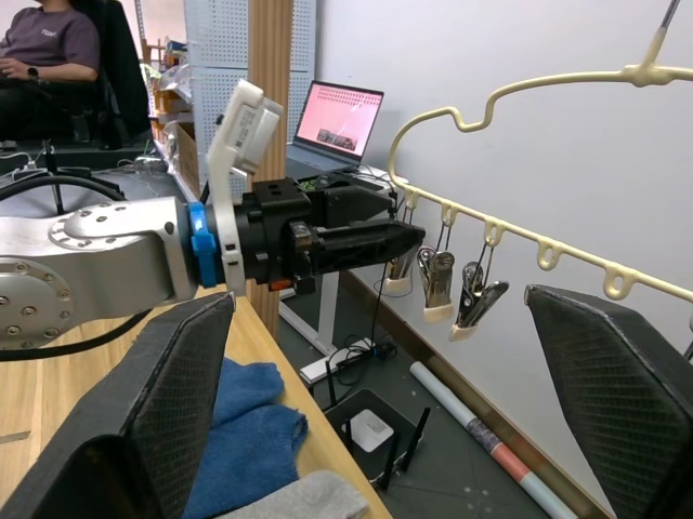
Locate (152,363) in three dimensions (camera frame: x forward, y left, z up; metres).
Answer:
(0.068, 0.031, -0.017)

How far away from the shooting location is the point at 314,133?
1392mm

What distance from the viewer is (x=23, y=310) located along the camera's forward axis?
19.4 centimetres

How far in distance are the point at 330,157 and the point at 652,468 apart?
1314 mm

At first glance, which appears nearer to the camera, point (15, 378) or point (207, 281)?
point (207, 281)

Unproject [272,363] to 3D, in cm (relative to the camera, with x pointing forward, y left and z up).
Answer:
(47.0, 8.3, -12.0)

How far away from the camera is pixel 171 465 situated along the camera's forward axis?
0.068m

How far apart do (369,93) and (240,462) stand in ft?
3.728

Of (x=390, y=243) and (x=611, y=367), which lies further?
(x=390, y=243)

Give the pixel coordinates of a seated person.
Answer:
(50, 42)

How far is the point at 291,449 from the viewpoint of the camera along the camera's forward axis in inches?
15.25

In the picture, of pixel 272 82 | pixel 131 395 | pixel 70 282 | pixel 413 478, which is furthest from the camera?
pixel 413 478

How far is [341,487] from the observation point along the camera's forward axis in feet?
1.177

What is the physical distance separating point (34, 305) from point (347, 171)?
3.492 feet

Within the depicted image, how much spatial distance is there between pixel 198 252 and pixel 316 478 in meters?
0.245

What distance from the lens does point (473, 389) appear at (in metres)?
1.198

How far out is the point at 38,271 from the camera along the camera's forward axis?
0.189m

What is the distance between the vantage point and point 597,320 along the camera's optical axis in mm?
78
